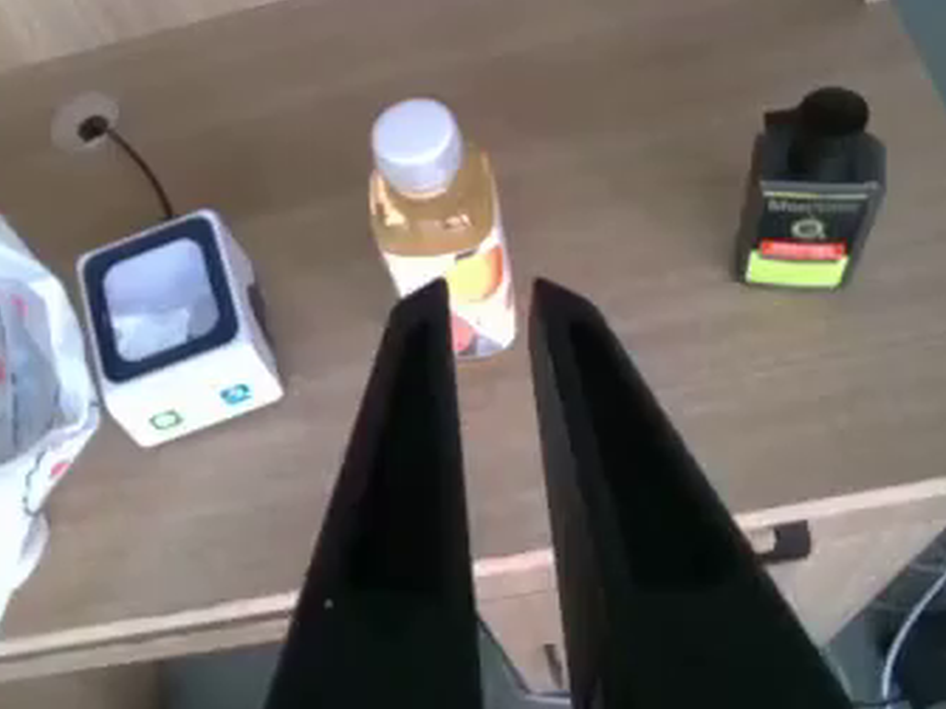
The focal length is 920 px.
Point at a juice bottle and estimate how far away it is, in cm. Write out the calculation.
Location: (436, 210)
Opposite edges: (375, 240), (501, 218)
Span in pixels = √((501 - 375)² + (240 - 218)²) = 128 px
True span ≈ 6.4 cm
Depth = focal length × true span / span in pixels = 920 × 6.4 / 128 = 46.0 cm
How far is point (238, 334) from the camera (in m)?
0.53
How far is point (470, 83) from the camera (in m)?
0.69
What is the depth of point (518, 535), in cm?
51.3
